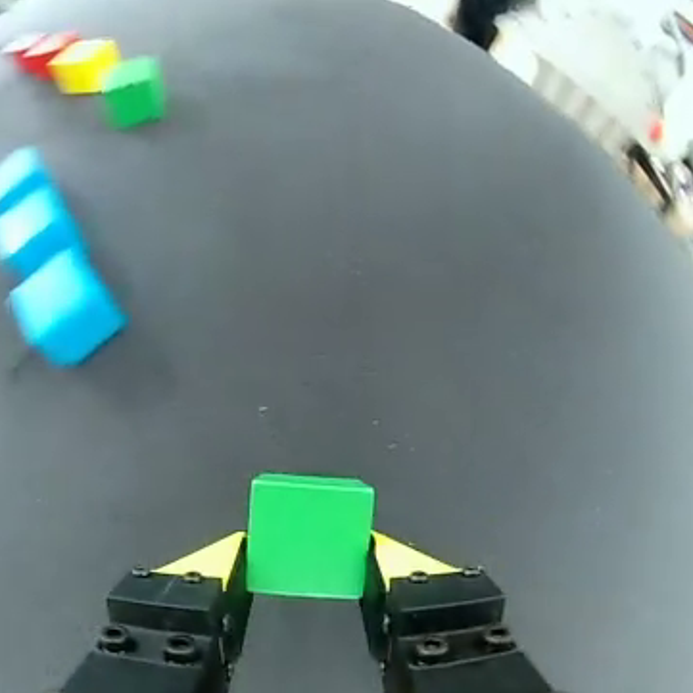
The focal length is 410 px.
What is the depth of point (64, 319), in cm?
13.0
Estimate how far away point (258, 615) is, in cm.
13.4
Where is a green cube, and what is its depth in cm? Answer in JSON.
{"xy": [310, 534], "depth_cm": 9.9}
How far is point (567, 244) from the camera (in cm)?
17.5
